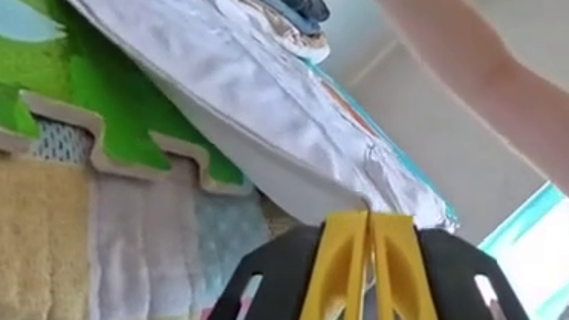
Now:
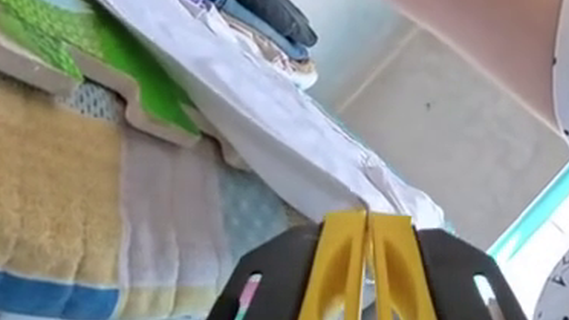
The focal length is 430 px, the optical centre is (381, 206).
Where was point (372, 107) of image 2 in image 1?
[387, 79]
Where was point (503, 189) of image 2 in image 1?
[514, 171]
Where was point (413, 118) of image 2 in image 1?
[428, 93]
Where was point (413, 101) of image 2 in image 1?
[429, 76]
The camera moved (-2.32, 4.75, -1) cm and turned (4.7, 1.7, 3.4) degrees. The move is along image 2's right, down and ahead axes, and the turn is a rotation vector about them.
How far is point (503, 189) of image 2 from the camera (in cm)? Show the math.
In image 1: (514, 171)
Lens distortion: small
Without the rotation = (514, 171) rotated by (-4.7, -1.7, -3.4) degrees = (498, 199)
Shift in y = 199 - 189 = 10 px
Pixels from centre = 199 - 206 = -7 px
Depth = (focal length * move down - pixels from centre * move ahead) / shift = (430 * 4.75 - (-7) * (-1)) / 10 = (2042.5 - 7) / 10 = 2035.5 / 10 = 203.6 cm
